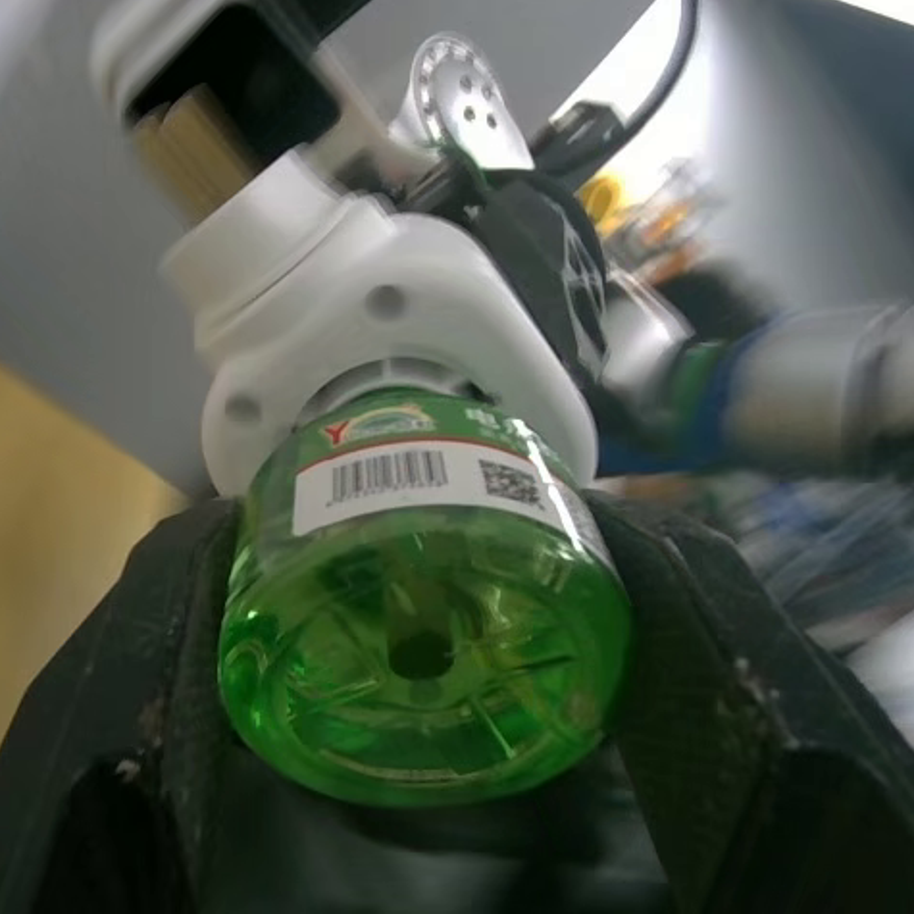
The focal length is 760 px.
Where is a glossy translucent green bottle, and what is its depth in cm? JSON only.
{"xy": [428, 634], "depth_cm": 7.7}
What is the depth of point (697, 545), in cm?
7.6
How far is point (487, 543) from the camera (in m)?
0.070
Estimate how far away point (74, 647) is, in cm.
6.7
